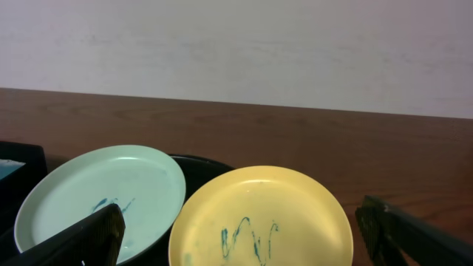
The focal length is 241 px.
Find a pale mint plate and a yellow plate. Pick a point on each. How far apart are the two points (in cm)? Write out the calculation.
Pale mint plate: pixel (104, 193), depth ≈ 31.4 cm
Yellow plate: pixel (263, 214), depth ≈ 29.0 cm
Difference across the image ≈ 20.8 cm
Depth difference = 31.4 − 29.0 = 2.4 cm
Total distance = √(difference across the image² + depth difference²) = √(20.8² + 2.4²) = 20.9 cm
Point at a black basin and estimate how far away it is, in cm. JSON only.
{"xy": [18, 160], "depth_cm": 37.1}
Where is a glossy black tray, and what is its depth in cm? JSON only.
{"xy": [197, 164], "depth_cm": 37.3}
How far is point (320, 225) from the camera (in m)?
0.267
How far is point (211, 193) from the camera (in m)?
0.306
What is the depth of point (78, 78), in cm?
63.5
